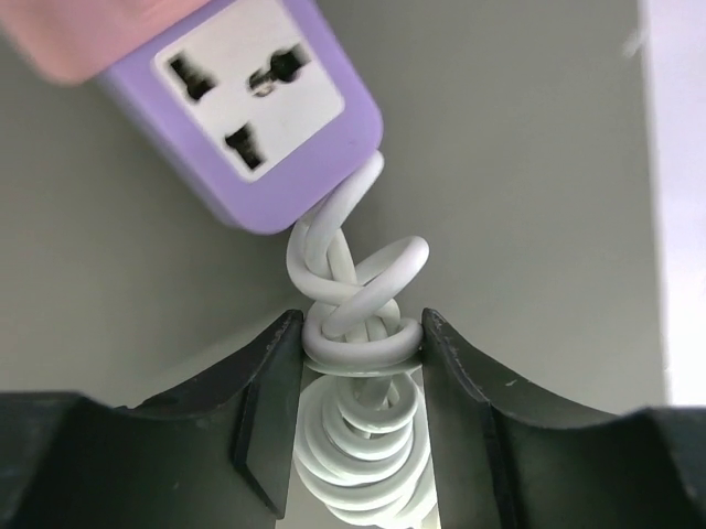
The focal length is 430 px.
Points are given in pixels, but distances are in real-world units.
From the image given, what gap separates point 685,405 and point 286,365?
0.356 m

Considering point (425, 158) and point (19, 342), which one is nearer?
point (19, 342)

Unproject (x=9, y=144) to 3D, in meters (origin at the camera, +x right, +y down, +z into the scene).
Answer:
(-0.094, -0.032, 0.114)

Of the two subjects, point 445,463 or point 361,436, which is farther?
point 361,436

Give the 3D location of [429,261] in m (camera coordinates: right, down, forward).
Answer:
(0.031, -0.002, 0.190)

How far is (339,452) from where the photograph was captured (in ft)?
0.461

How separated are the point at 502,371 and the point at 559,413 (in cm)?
2.7

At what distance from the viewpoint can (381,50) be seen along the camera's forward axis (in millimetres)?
157

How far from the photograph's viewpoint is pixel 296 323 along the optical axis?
132mm

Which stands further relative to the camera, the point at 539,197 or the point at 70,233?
the point at 539,197

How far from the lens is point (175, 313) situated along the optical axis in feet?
0.474

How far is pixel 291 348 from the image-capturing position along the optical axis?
0.123m

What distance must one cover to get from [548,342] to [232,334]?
178 millimetres

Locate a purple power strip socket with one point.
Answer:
[248,105]

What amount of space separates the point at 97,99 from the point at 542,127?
18.2cm

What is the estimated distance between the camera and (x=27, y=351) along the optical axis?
0.127m

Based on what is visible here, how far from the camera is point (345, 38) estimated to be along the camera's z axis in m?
0.150

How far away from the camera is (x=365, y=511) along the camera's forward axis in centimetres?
14.7
